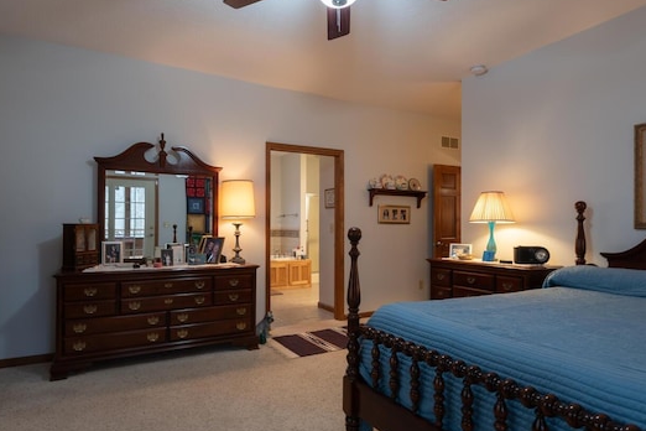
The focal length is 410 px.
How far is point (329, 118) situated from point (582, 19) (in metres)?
2.43

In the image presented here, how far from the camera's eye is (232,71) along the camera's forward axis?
3.86 metres

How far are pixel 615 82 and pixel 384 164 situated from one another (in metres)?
2.44

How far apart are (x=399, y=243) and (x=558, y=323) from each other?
11.3 ft

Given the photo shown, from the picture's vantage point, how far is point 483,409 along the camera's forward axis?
1393mm

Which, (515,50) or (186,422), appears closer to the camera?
(186,422)

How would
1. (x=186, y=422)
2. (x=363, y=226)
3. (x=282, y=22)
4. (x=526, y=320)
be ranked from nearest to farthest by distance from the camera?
1. (x=526, y=320)
2. (x=186, y=422)
3. (x=282, y=22)
4. (x=363, y=226)

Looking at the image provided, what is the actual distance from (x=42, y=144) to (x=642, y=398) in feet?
12.8

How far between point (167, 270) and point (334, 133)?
2.45m

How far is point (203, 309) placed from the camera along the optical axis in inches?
134

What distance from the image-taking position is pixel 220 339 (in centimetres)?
346

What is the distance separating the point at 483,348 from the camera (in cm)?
144

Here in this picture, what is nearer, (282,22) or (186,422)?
(186,422)

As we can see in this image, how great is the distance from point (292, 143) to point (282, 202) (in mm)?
3966

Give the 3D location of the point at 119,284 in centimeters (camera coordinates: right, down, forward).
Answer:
(-157, 53, 307)

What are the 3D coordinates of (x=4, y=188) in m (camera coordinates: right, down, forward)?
(-2.48, -0.21, 3.07)

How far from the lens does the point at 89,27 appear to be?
3.00m

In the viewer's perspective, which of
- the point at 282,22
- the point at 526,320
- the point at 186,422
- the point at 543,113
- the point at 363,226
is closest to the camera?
the point at 526,320

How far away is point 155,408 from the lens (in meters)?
2.41

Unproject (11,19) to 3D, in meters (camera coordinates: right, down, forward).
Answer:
(-2.22, -1.40, 2.85)

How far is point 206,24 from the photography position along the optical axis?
297cm

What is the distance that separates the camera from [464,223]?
4.21 m
